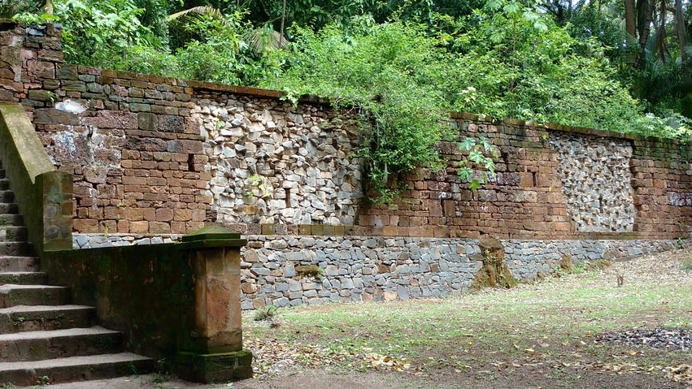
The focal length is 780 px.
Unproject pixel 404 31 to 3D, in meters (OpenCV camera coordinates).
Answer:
(0.97, -2.72, 13.00)

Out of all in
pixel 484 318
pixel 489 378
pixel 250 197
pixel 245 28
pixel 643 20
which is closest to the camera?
pixel 489 378

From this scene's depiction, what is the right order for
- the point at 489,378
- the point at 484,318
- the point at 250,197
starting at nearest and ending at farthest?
the point at 489,378 → the point at 484,318 → the point at 250,197

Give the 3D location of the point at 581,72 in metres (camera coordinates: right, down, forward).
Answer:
(4.51, -2.35, 15.25)

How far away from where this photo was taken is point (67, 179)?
280 inches

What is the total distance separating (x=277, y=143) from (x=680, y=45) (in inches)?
575

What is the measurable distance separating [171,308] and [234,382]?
71 centimetres

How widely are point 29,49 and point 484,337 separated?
19.6 ft

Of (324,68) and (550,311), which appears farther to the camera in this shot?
(324,68)

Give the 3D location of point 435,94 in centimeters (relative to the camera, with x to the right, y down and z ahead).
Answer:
(137, -154, 1208)

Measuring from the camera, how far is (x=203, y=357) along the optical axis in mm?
5319

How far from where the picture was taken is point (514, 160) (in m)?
13.5

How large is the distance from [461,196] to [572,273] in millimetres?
2703

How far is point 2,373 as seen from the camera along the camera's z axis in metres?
5.22

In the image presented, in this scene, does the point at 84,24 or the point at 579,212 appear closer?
the point at 84,24

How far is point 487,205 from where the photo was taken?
515 inches

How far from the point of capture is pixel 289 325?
8087 mm

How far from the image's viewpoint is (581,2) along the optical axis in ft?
70.3

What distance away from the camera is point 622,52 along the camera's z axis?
66.7ft

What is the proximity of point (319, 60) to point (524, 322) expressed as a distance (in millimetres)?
5375

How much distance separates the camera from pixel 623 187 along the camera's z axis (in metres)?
15.2

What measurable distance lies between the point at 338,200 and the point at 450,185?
220 cm

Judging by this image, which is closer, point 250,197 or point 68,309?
point 68,309
